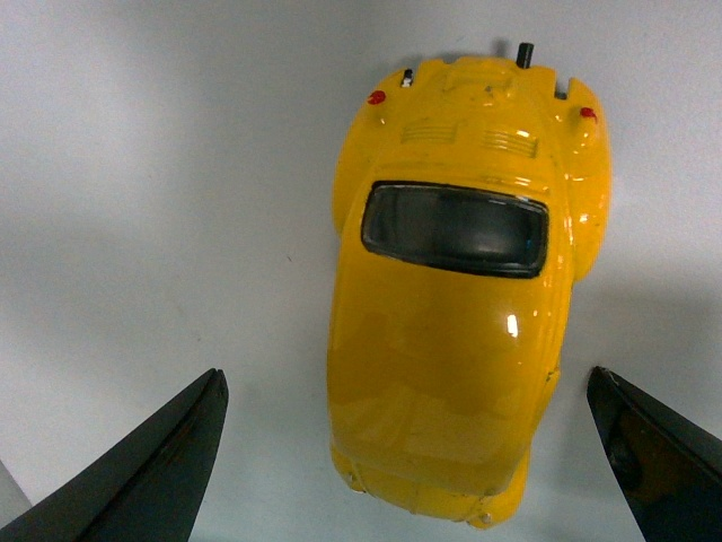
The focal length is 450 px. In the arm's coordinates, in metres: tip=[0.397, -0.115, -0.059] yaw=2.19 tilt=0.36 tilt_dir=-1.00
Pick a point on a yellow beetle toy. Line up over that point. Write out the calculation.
Yellow beetle toy: pixel (472, 183)
Spot straight below the gripper: (400, 372)
Offset right in the picture ≈ 0.011 m
Offset up in the picture ≈ 0.048 m
Picture right, in the arm's axes = (cos(yaw), sin(yaw)) = (cos(2.19), sin(2.19)) = (-0.580, 0.814)
Picture up, in the arm's axes = (-sin(yaw), cos(yaw)) = (-0.814, -0.580)
Move = offset right · picture right + offset up · picture up = 0.011 · (-0.580, 0.814) + 0.048 · (-0.814, -0.580) = (-0.045, -0.019) m
Target = tip + move = (0.397, -0.115) + (-0.045, -0.019) = (0.352, -0.134) m
Length of the move = √((-0.045)² + (-0.019)²) = 0.049 m
Lined up already (within 0.02 m)? 0.049 ≥ 0.02, so no
